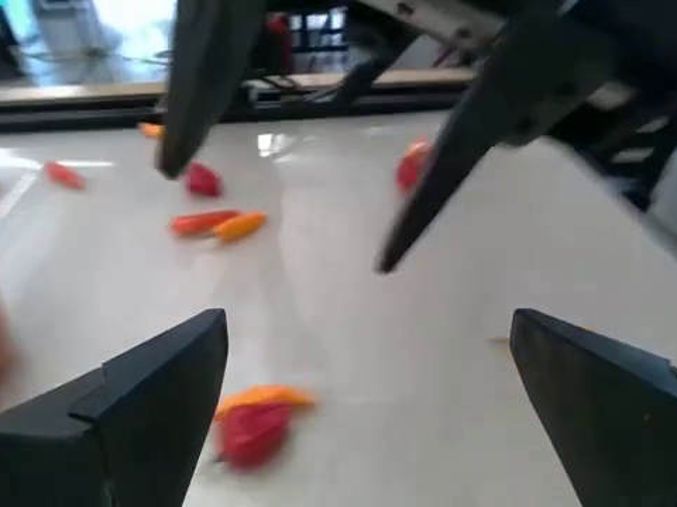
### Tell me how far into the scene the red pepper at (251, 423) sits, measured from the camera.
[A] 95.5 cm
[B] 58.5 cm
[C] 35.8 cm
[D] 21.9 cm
[D]

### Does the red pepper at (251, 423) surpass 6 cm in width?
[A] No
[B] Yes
[A]

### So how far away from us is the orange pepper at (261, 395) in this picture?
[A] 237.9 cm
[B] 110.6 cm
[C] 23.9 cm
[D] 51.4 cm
[C]

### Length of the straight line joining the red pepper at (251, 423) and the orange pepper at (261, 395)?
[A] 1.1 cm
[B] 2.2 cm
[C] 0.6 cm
[B]

